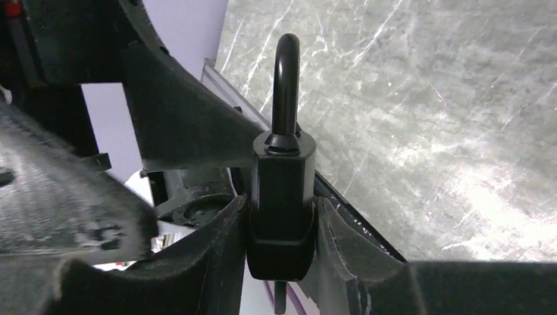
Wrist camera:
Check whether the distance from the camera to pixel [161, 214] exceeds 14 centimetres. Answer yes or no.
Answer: yes
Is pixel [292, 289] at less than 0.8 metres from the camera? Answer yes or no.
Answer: yes
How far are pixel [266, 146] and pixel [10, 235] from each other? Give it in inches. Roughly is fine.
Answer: 3 inches
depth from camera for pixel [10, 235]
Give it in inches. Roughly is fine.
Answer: 3 inches
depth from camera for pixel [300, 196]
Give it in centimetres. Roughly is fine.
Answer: 11 centimetres
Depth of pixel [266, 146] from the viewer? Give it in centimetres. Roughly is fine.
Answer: 11 centimetres
